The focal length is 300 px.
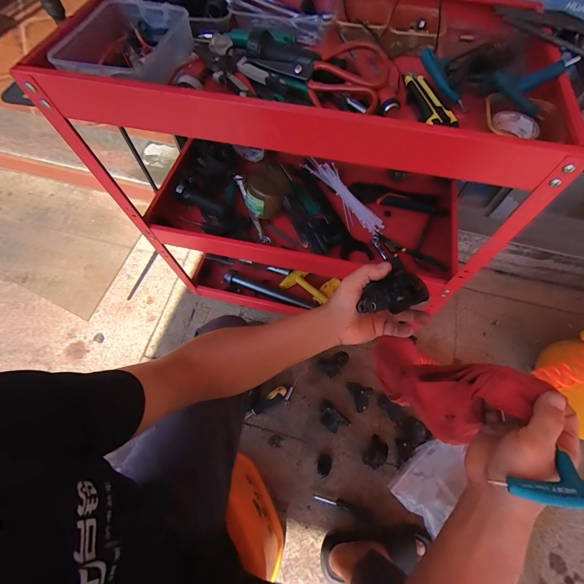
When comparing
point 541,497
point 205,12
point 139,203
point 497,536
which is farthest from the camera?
point 139,203

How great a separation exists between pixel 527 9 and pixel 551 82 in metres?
0.182

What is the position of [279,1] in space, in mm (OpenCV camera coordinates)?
(-21, -516, 526)

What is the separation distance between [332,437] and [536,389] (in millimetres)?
625

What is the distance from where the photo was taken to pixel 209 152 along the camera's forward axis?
28.48 inches

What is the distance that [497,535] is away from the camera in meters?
0.253

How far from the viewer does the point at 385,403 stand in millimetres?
841

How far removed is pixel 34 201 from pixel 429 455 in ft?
4.873

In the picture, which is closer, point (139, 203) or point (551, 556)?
point (551, 556)

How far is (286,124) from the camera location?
0.344 metres

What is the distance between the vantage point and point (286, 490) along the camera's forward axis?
0.780 metres

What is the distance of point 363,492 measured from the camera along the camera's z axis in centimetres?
75.9

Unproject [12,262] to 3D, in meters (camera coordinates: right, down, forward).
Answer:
(-0.917, -0.098, 1.048)

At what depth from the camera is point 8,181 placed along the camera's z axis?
3.734ft

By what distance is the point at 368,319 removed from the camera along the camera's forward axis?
398mm

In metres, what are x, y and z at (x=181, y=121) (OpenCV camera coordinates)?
(-0.132, -0.205, 0.367)

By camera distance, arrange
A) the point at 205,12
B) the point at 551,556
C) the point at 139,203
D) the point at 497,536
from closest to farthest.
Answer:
the point at 497,536
the point at 205,12
the point at 551,556
the point at 139,203

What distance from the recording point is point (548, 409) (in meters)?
0.255

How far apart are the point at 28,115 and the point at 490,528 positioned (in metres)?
1.591

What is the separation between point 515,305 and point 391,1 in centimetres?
93.2

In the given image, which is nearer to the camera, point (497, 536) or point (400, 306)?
point (497, 536)

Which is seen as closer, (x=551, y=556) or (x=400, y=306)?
(x=400, y=306)

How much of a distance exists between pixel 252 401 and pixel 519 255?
3.038 ft
